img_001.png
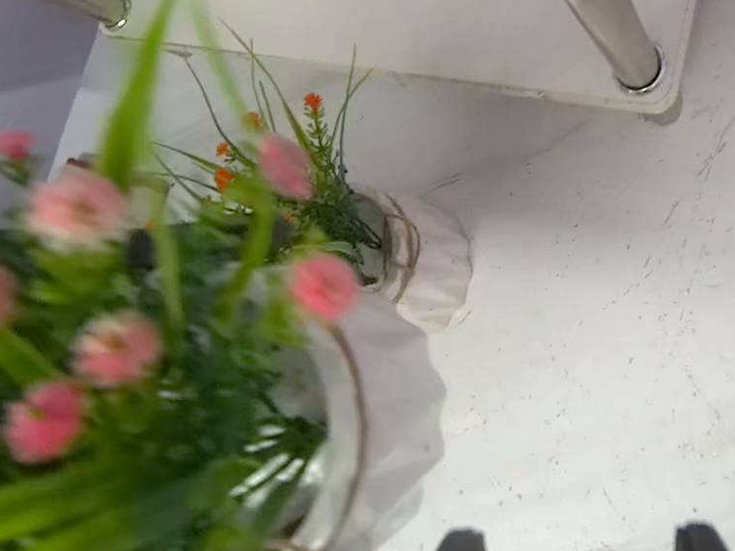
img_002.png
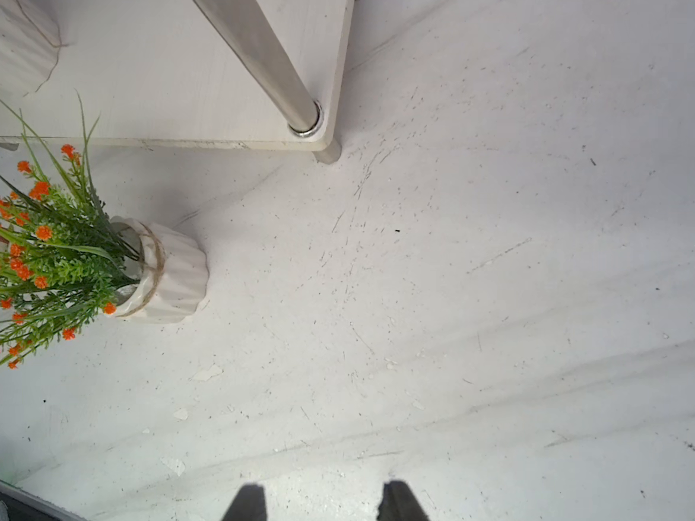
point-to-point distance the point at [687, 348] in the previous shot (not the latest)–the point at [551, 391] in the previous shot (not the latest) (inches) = 3.6
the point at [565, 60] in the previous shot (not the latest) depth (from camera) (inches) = 14.3
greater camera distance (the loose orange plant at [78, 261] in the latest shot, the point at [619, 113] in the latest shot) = point at [619, 113] in the latest shot
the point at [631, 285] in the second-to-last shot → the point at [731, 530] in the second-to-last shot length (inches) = 5.5
